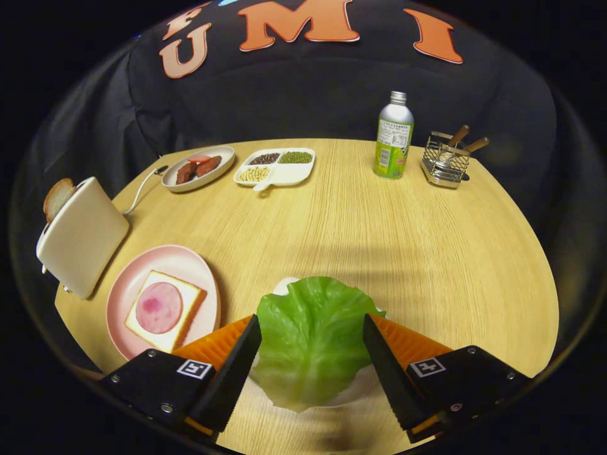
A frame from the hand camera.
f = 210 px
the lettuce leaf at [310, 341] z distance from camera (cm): 13.6
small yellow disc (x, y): No small yellow disc in view.
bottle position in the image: [392, 135]
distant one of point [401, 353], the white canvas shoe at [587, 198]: No white canvas shoe in this image.
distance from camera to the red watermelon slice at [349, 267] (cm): Red watermelon slice not found.
